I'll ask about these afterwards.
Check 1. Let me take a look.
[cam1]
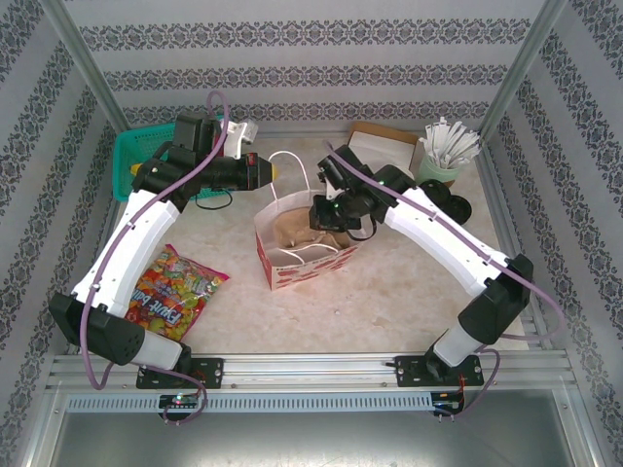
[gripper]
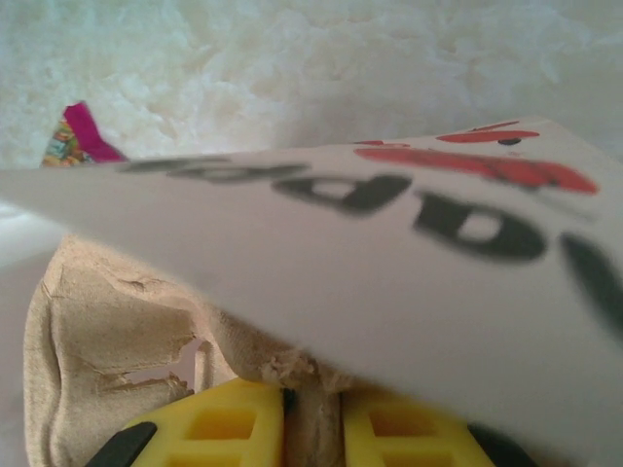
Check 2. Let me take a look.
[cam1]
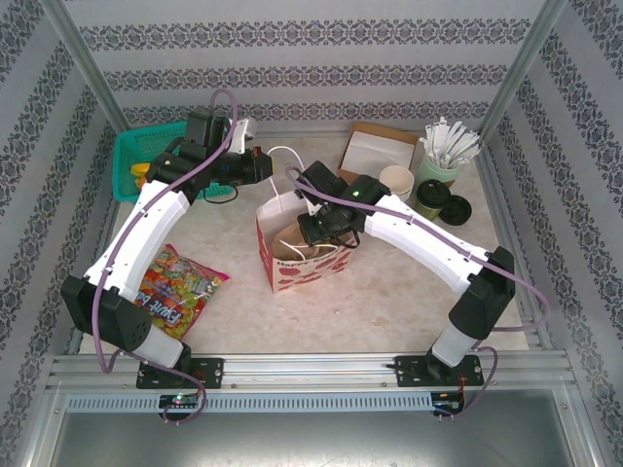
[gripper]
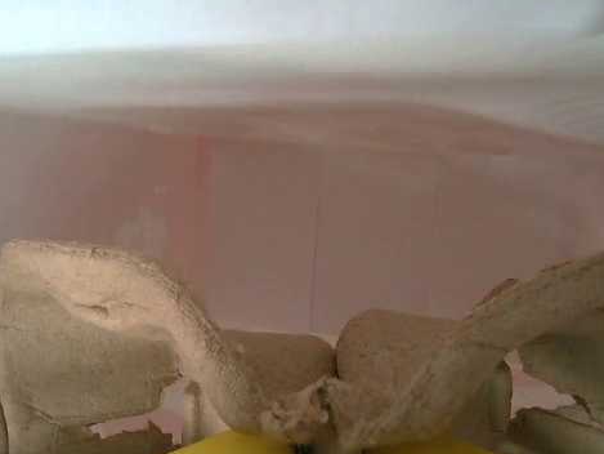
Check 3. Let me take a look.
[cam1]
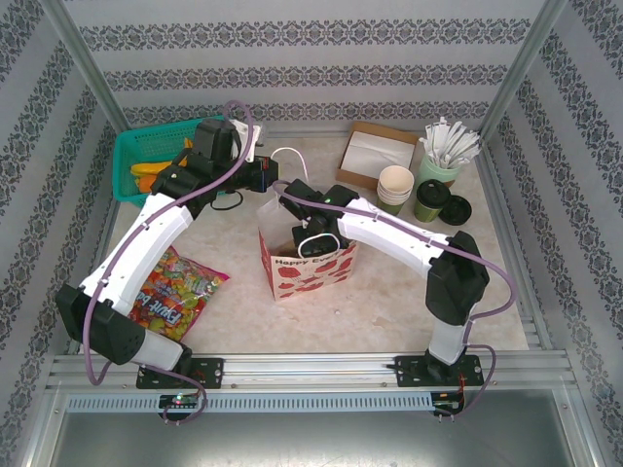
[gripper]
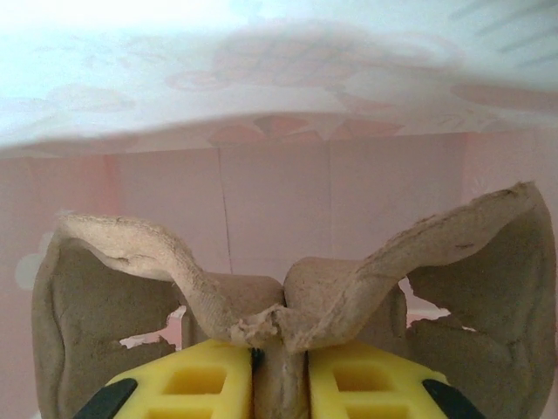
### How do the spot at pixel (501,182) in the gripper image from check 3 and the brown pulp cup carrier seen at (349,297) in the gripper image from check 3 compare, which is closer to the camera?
The brown pulp cup carrier seen at (349,297) in the gripper image from check 3.

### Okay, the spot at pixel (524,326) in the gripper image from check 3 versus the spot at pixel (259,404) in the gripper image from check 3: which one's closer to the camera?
The spot at pixel (259,404) in the gripper image from check 3.

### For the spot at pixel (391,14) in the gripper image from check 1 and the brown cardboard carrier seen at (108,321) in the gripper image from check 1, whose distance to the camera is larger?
The spot at pixel (391,14) in the gripper image from check 1.

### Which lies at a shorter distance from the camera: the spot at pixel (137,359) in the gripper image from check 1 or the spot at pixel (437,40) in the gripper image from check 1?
The spot at pixel (137,359) in the gripper image from check 1.

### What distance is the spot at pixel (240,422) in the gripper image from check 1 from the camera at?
7.2 centimeters.

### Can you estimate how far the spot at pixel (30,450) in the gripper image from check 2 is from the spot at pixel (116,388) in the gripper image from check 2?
1.8 centimeters.

